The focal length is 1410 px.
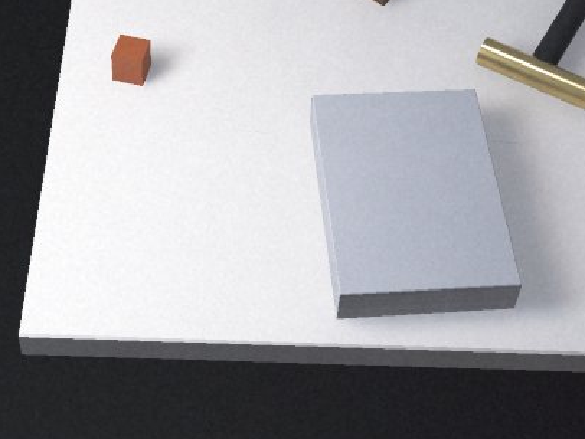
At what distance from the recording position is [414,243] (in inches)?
44.48

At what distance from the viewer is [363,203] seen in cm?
115.1

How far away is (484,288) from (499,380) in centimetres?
95.7

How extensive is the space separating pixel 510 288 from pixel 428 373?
94.2 cm

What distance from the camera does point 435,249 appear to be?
1.127m

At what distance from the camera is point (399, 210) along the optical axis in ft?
3.769

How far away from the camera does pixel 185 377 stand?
201.7 centimetres

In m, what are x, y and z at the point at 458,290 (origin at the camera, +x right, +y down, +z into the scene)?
(0.131, 0.056, 1.109)

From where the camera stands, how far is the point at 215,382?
2015 mm

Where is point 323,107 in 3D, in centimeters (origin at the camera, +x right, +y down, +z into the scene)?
(2.7, -9.7, 121.2)

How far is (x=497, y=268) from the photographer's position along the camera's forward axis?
112.0 centimetres

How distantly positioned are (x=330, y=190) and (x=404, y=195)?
0.200ft

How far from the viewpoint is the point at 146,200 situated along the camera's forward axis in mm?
1186
